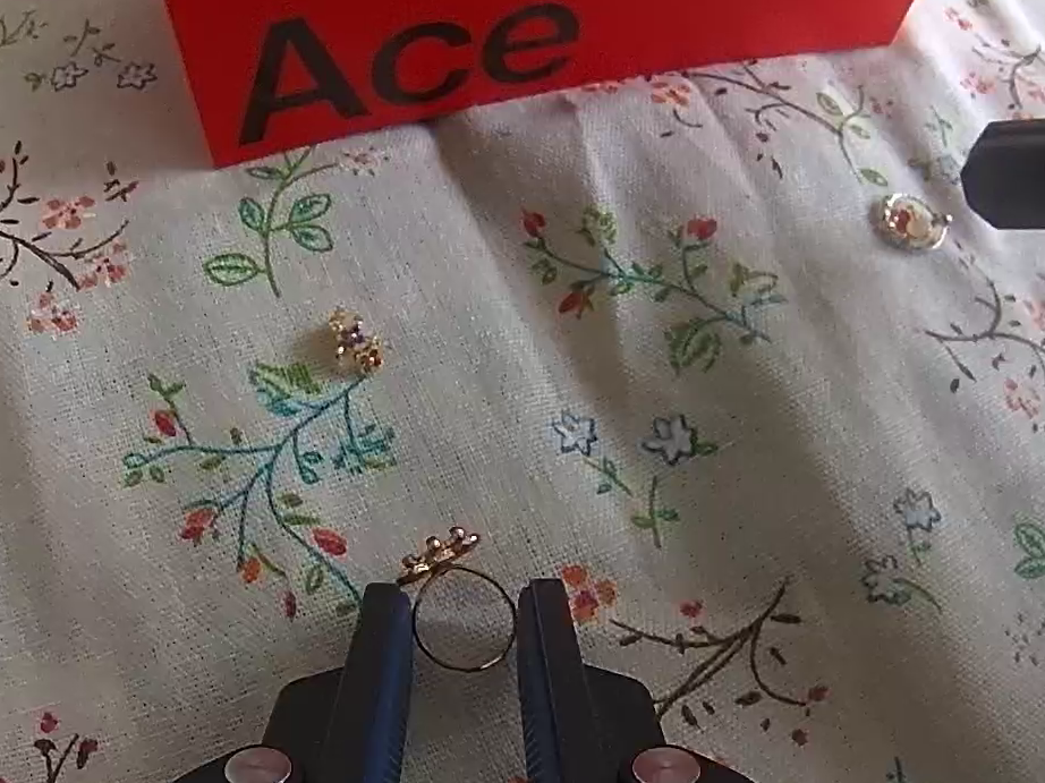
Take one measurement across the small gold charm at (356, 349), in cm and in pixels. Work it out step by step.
True size ≈ 1.2 cm
Opposite edges: (330, 318), (375, 371)
Size in pixels = √((375 - 330)² + (371 - 318)²) = 70 px
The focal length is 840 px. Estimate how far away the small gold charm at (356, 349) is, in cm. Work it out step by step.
Depth = focal length · true size / size in pixels = 840 · 1.2 / 70 = 14.4 cm
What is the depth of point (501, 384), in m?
0.149
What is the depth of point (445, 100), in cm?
17.0
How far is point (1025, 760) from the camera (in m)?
0.111
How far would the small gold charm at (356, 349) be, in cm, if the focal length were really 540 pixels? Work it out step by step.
Depth = focal length · true size / size in pixels = 540 · 1.2 / 70 = 9.3 cm
